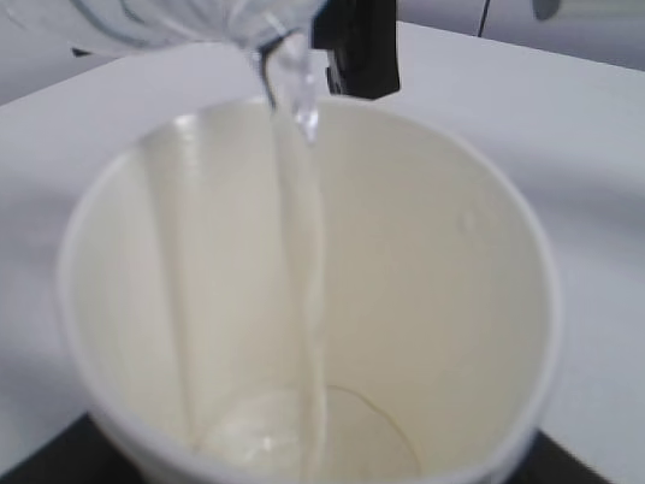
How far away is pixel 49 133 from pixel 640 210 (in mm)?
367

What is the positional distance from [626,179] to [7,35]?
0.429m

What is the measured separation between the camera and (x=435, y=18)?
2.151 feet

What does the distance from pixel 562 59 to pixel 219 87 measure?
1.081 ft

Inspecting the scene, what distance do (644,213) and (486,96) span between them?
0.173 metres

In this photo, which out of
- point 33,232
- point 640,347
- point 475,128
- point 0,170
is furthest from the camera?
point 475,128

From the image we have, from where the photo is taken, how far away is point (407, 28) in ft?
2.064

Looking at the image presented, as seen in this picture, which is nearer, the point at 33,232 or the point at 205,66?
the point at 33,232

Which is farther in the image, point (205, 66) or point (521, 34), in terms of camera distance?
point (521, 34)

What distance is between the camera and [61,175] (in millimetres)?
340

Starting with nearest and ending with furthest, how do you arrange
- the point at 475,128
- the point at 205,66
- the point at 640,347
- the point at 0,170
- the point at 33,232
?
the point at 640,347, the point at 33,232, the point at 0,170, the point at 475,128, the point at 205,66

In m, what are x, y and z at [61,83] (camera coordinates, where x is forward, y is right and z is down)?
(0.448, -0.200, -0.122)

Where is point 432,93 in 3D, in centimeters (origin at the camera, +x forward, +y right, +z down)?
(48.0, 8.9, -12.0)

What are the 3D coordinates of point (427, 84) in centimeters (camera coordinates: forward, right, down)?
(49.4, 8.7, -13.1)

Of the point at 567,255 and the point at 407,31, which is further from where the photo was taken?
the point at 407,31

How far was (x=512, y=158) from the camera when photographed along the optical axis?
0.397 meters

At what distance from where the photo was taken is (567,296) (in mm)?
284

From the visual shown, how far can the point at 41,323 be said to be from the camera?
0.245 metres

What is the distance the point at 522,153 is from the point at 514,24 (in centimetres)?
27.7

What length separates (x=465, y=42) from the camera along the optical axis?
0.597 m

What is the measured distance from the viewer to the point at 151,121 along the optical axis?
40.5 centimetres

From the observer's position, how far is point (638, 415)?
0.231 m

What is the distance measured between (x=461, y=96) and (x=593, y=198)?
6.20 inches
